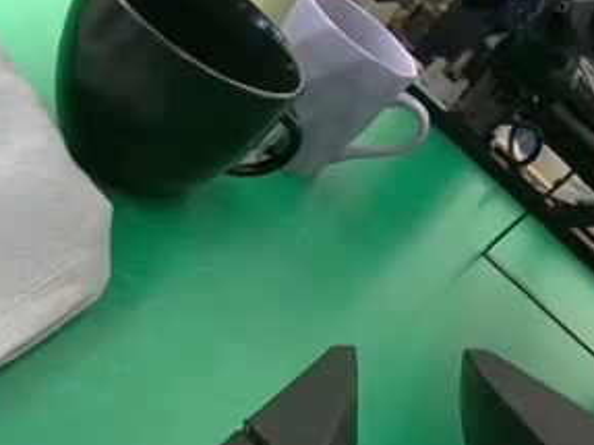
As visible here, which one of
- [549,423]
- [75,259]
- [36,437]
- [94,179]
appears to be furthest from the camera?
[94,179]

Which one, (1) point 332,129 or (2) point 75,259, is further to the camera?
(1) point 332,129

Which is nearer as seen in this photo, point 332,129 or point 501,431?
point 501,431

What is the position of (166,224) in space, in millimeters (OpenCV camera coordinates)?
(-67, 2, 356)

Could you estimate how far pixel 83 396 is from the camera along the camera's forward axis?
26.1 cm

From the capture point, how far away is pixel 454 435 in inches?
14.65

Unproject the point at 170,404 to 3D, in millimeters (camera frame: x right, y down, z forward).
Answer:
(-52, 76, 280)

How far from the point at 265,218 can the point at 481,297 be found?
0.651 feet

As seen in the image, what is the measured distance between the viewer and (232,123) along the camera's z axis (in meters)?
0.310

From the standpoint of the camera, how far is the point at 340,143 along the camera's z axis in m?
0.455

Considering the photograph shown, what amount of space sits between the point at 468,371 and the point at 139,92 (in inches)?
9.18

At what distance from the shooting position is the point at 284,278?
38.3 centimetres

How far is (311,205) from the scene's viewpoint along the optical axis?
45.5 cm

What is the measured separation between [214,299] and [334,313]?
0.080 m

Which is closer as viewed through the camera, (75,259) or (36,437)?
(36,437)

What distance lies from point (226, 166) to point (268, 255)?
0.224 feet

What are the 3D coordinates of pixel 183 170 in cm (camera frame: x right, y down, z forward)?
(-5.4, -2.4, 33.0)

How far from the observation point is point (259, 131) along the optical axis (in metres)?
0.325

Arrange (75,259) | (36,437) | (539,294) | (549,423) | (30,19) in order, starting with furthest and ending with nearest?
(539,294), (30,19), (75,259), (36,437), (549,423)

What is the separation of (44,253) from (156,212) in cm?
9.4

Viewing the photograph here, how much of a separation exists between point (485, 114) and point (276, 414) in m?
0.691

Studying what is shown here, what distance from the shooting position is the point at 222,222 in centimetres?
38.4

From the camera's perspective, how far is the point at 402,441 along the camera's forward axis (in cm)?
34.7
